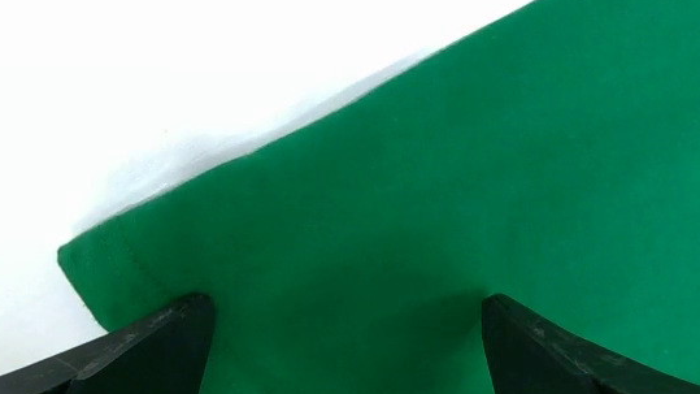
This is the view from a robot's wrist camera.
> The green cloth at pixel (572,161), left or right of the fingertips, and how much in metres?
Right: 0.065 m.
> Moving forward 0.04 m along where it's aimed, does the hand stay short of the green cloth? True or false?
False.
